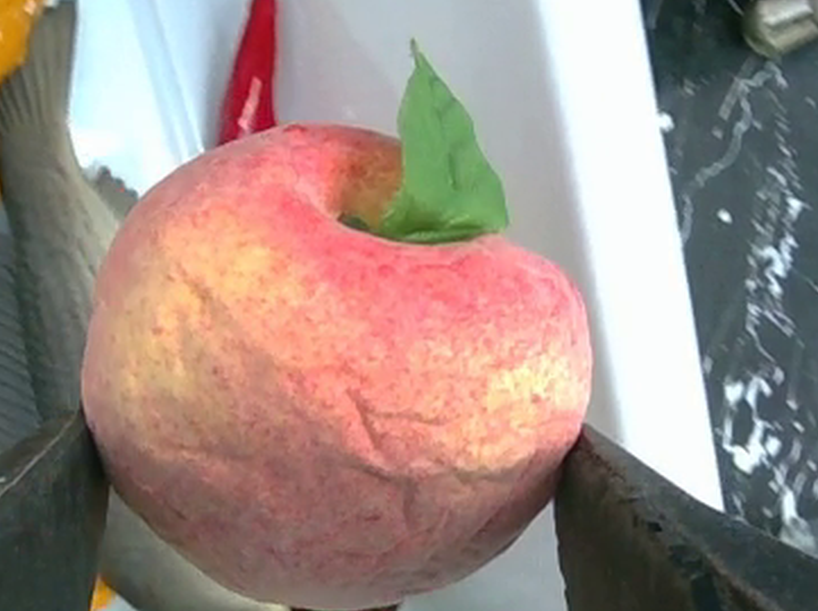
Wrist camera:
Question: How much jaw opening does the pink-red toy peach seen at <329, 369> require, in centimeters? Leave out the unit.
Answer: 6.2

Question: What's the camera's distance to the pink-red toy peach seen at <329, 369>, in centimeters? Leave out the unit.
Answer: 11.2

